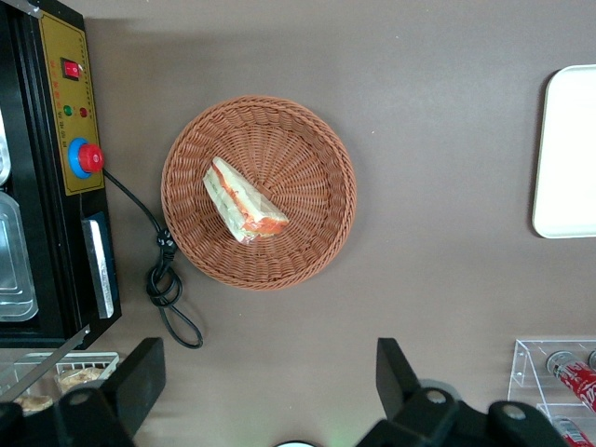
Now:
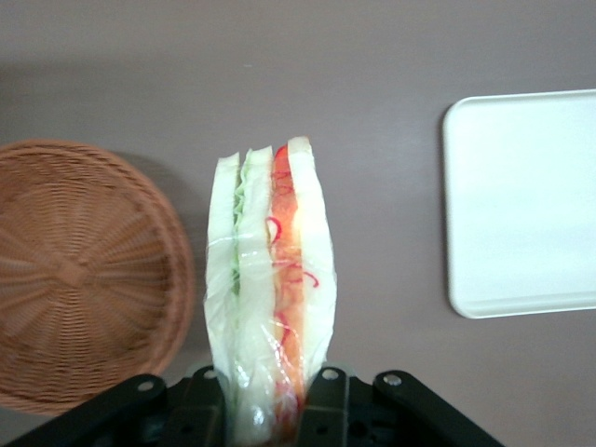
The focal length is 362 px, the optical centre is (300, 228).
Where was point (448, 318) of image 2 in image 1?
[527, 238]
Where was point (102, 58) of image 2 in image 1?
[286, 29]
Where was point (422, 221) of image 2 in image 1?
[518, 163]
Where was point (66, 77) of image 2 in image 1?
[258, 45]
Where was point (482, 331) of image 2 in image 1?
[552, 248]
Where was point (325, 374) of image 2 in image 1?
on the gripper
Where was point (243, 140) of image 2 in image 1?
[388, 97]
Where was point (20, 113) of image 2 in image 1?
[224, 73]
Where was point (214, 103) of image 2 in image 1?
[369, 67]
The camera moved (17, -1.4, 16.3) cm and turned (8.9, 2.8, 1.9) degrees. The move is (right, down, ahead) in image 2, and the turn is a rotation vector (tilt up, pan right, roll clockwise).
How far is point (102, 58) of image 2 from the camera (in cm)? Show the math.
Same point in image 1: (286, 29)
Lens distortion: small
With the camera's turn undone = (286, 29) rotated by (-8.9, -2.8, -1.9) degrees = (264, 97)
Shift in x = 264 - 102 = 162 px
Pixels from centre = 264 - 300 = -36 px
Depth = (focal length · move right - pixels from centre · move ahead) / shift = (362 · 17 - (-36) · 16.3) / 162 = (6154 - (-586.8)) / 162 = 6740.8 / 162 = 41.6 cm
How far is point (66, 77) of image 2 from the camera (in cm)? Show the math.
Same point in image 1: (258, 45)
Lens distortion: small
With the camera's turn undone = (258, 45) rotated by (-8.9, -2.8, -1.9) degrees = (238, 112)
Shift in x = 238 - 66 = 172 px
Pixels from centre = 238 - 300 = -62 px
Depth = (focal length · move right - pixels from centre · move ahead) / shift = (362 · 17 - (-62) · 16.3) / 172 = (6154 - (-1010.6)) / 172 = 7164.6 / 172 = 41.7 cm
